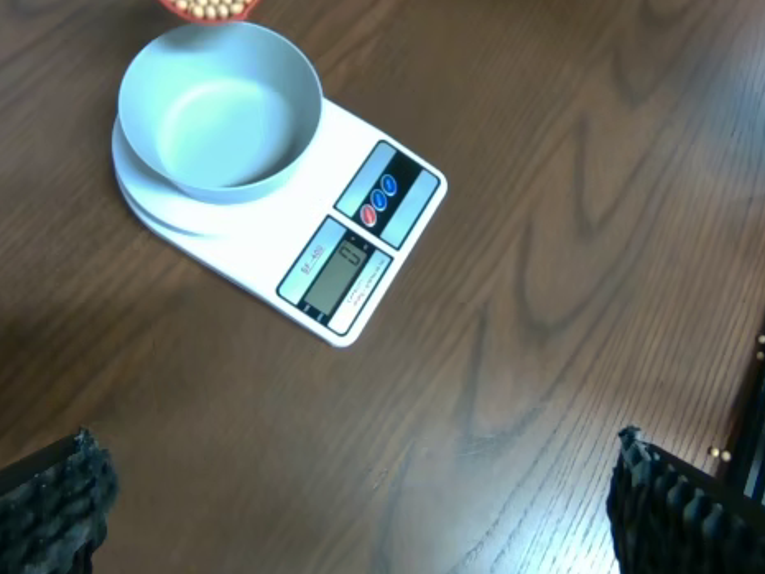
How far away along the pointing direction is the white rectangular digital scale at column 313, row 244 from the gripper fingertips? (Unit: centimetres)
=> 26.8 centimetres.
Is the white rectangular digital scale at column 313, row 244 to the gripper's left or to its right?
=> Left.
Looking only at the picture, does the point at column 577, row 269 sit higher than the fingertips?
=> Yes.
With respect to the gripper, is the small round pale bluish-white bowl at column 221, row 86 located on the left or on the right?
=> Left.
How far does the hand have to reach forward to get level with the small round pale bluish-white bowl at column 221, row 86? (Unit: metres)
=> 0.317 metres.
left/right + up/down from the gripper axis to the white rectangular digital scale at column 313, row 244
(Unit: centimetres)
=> 3.6 centimetres to the left and 6.4 centimetres down.
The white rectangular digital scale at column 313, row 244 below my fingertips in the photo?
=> No.
